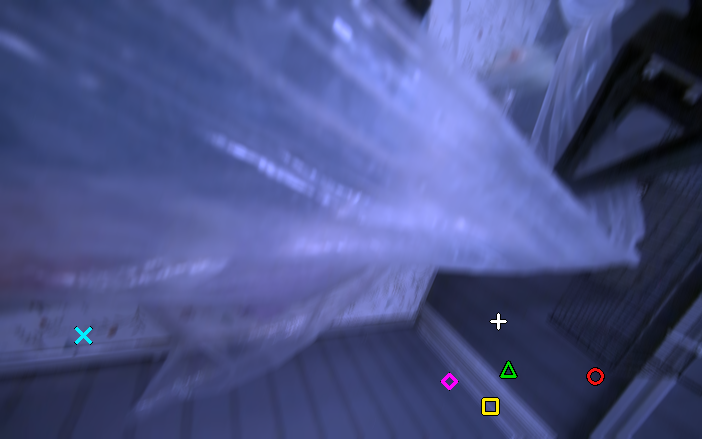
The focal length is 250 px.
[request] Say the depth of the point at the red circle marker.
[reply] 0.405 metres.
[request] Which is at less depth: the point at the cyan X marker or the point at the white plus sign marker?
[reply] The point at the cyan X marker.
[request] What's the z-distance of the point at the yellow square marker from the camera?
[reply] 0.510 metres.
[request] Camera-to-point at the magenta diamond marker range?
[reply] 0.553 metres.
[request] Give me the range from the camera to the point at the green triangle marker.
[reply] 0.505 metres.
